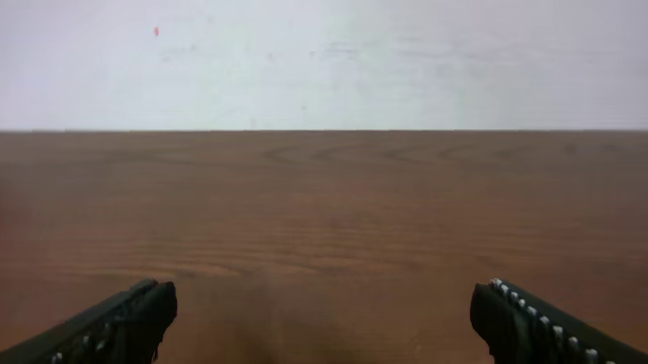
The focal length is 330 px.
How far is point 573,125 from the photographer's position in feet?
2.108

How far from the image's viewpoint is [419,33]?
53.7 cm

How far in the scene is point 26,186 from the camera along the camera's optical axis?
42.9cm

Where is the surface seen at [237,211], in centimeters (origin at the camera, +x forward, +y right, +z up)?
(39.9, -10.8, -3.5)

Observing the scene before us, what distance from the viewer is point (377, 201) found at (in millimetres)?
425

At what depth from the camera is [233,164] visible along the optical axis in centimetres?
49.7

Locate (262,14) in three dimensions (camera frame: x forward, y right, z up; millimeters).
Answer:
(513, -100, 264)

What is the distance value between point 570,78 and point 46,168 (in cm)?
87.6

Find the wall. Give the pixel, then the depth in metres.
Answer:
[324,61], 0.552 metres

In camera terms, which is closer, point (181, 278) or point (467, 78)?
point (181, 278)

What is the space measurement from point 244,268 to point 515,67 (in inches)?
22.24

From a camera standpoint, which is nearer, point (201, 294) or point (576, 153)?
point (201, 294)

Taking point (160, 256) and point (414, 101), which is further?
point (414, 101)

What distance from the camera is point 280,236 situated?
14.31 inches

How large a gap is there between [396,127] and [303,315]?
0.432 m

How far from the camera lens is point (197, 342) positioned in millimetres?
256

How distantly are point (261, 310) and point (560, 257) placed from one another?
31.6cm

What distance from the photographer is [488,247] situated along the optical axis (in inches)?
14.15
